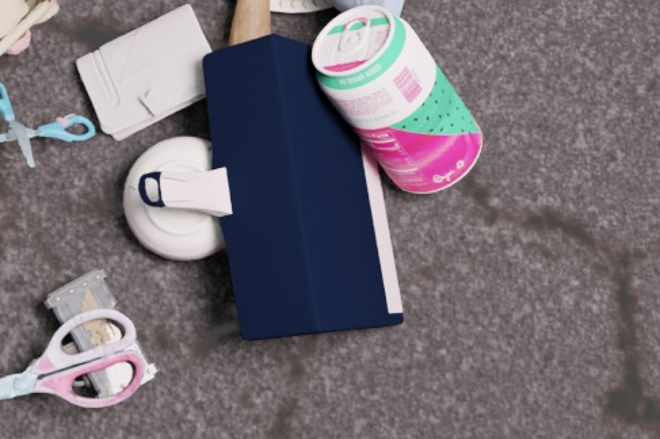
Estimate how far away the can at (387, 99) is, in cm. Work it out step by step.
Endpoints: (335, 16), (458, 181)
Actual size ~ 17.3 cm
Size in pixels = sqrt((458 - 335)**2 + (181 - 16)**2) = 206 px
Focal length ~ 1240 px
Distance from the camera = focal length * actual size / size in pixels = 1240 * 17.3 / 206 = 104.1 cm
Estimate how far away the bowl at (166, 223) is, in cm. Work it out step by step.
Endpoints: (175, 136), (175, 261)
Actual size ~ 10.3 cm
Size in pixels = 261 - 136 = 125 px
Distance from the camera = focal length * actual size / size in pixels = 1240 * 10.3 / 125 = 102.2 cm
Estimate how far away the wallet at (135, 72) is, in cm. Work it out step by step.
Endpoints: (91, 103), (209, 43)
Actual size ~ 11.4 cm
Size in pixels = sqrt((209 - 91)**2 + (103 - 43)**2) = 132 px
Distance from the camera = focal length * actual size / size in pixels = 1240 * 11.4 / 132 = 107.1 cm
